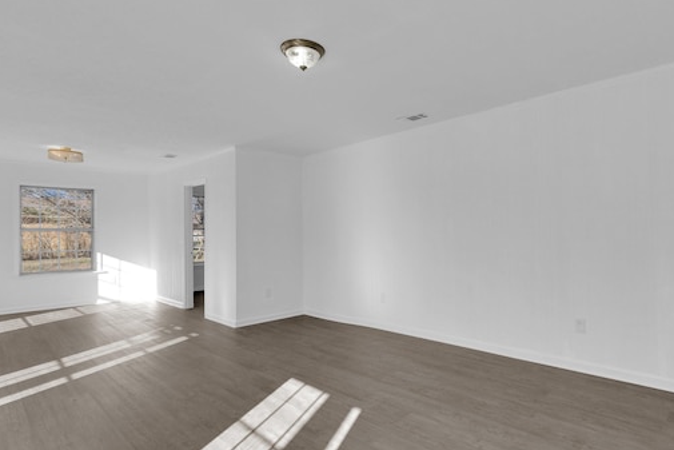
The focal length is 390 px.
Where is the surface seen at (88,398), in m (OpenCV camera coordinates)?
(-1.92, 1.35, 3.12)

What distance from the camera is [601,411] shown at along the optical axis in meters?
2.58

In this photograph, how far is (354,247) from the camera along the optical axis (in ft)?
17.8

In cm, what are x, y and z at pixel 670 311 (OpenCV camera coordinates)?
(257, 67, 285)

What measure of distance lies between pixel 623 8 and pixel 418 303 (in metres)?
3.35

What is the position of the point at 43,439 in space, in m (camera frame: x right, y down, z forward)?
(-1.82, 1.34, 2.52)

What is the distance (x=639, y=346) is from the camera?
9.80 feet

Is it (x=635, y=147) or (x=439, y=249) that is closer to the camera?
(x=635, y=147)

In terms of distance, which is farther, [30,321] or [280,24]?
[30,321]

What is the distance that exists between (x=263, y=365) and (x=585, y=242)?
317cm

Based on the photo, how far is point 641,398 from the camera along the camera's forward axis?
108 inches

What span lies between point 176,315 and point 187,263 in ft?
3.07

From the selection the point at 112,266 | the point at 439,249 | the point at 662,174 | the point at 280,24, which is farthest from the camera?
the point at 112,266

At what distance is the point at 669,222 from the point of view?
2.88 meters

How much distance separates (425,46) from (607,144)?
1874 millimetres

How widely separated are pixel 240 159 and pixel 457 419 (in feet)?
13.9

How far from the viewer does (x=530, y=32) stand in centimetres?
242

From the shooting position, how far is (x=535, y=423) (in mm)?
2471

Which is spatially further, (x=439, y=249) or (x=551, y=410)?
(x=439, y=249)

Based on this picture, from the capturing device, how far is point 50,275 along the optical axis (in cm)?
695

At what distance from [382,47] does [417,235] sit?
2.50 metres

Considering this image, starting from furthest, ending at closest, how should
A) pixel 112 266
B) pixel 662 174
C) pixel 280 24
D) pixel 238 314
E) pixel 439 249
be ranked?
pixel 112 266, pixel 238 314, pixel 439 249, pixel 662 174, pixel 280 24

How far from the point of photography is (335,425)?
2.55 meters
